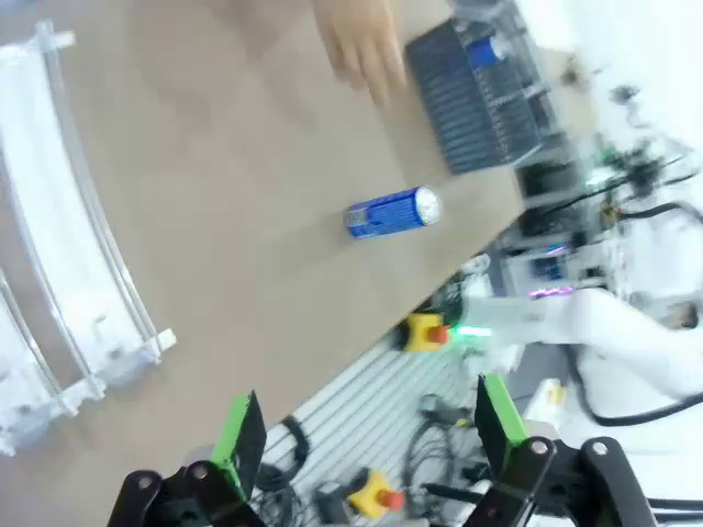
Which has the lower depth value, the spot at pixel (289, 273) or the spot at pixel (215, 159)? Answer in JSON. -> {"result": "spot at pixel (215, 159)"}
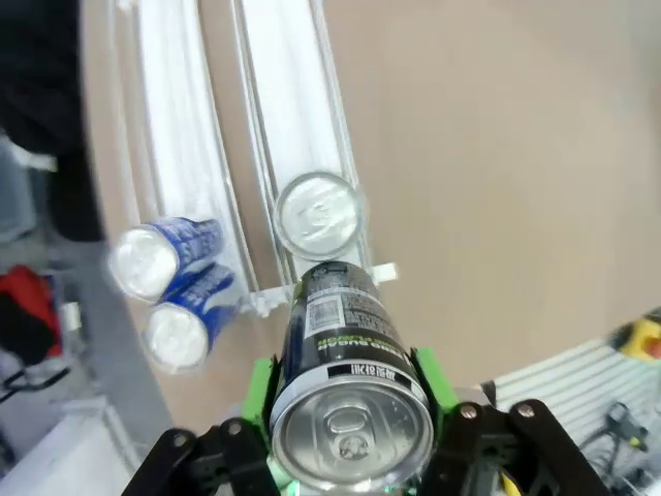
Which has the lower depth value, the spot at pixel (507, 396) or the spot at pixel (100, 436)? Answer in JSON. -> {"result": "spot at pixel (507, 396)"}
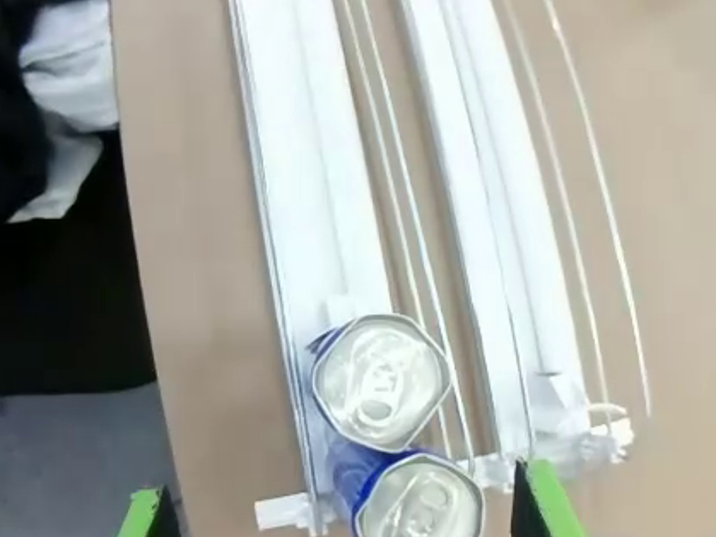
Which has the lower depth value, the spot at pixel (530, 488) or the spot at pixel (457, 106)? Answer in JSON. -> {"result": "spot at pixel (530, 488)"}
